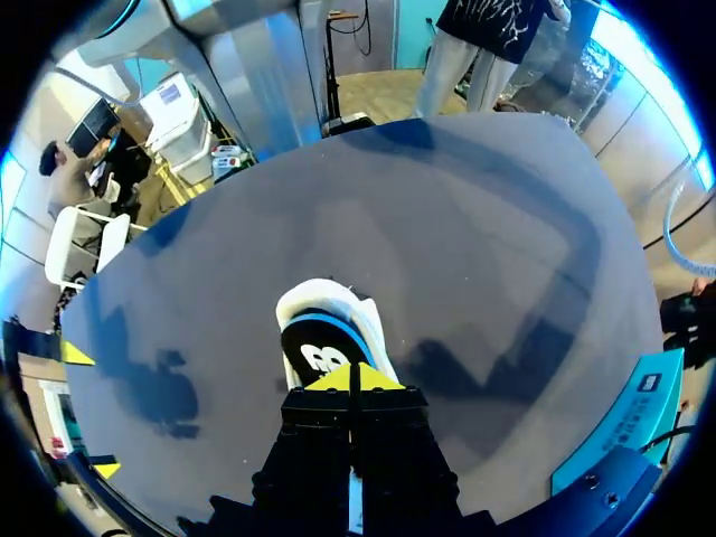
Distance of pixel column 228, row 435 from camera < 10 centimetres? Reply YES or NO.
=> NO
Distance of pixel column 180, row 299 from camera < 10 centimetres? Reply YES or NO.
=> NO
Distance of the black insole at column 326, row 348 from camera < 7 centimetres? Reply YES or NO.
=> NO
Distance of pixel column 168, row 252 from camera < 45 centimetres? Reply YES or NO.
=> YES
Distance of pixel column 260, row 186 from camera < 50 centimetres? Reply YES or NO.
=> YES
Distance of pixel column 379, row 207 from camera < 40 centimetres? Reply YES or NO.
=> YES
